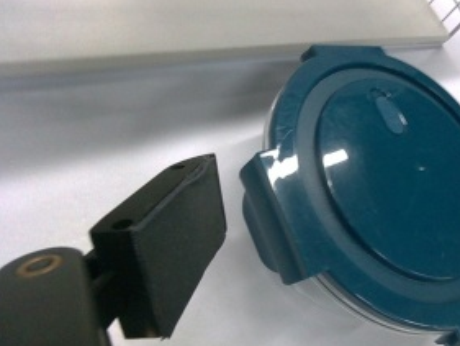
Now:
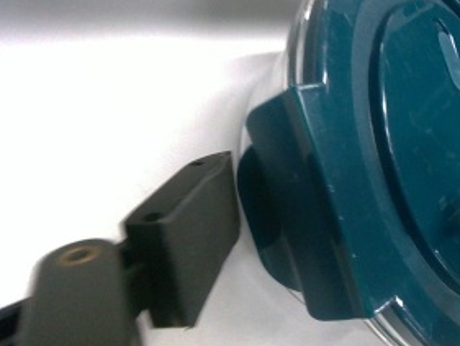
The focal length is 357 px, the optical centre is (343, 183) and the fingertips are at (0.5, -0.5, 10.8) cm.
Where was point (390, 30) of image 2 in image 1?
[331, 105]
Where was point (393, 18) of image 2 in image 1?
[335, 96]
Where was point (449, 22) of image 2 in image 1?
[389, 86]
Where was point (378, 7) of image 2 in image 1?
[324, 92]
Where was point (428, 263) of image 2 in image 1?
[374, 258]
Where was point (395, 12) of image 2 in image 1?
[337, 92]
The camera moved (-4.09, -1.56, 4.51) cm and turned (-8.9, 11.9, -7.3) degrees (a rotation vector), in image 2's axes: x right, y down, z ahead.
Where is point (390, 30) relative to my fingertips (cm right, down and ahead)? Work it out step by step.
Same point in image 1: (331, 105)
Lens distortion: small
Without the rotation = (331, 105) rotated by (8.9, -11.9, 7.3) degrees = (267, 35)
Shift in x = 267 - 390 = -123 px
Pixels from centre = 267 - 343 = -76 px
Depth = (focal length * move right - pixels from centre * move ahead) / shift = (357 * (-4.09) - (-76) * 4.51) / (-123) = (-1460.13 - (-342.76)) / (-123) = -1117.37 / (-123) = 9.1 cm
Right of the camera = (x - centre x) * depth / focal length = (390 - 343) * 9.1 / 357 = 1.2 cm
Down from the camera = (y - centre y) * depth / focal length = (30 - 183) * 9.1 / 357 = -3.9 cm
Offset = (right, down, depth) - fingertips = (1.2, -3.9, 9.1) - (0.5, -0.5, 10.8) = (0.7, -3.4, -1.7) cm
Between the fingers? no
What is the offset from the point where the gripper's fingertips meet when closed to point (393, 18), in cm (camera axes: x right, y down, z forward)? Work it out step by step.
Same point in image 1: (335, 96)
Lens distortion: small
Without the rotation = (335, 96) rotated by (8.9, -11.9, 7.3) degrees = (273, 26)
Shift in x = 273 - 393 = -120 px
Pixels from centre = 273 - 343 = -70 px
Depth = (focal length * move right - pixels from centre * move ahead) / shift = (357 * (-4.09) - (-70) * 4.51) / (-120) = (-1460.13 - (-315.7)) / (-120) = -1144.43 / (-120) = 9.5 cm
Right of the camera = (x - centre x) * depth / focal length = (393 - 343) * 9.5 / 357 = 1.3 cm
Down from the camera = (y - centre y) * depth / focal length = (18 - 183) * 9.5 / 357 = -4.4 cm
Offset = (right, down, depth) - fingertips = (1.3, -4.4, 9.5) - (0.5, -0.5, 10.8) = (0.8, -3.9, -1.3) cm
Between the fingers? no
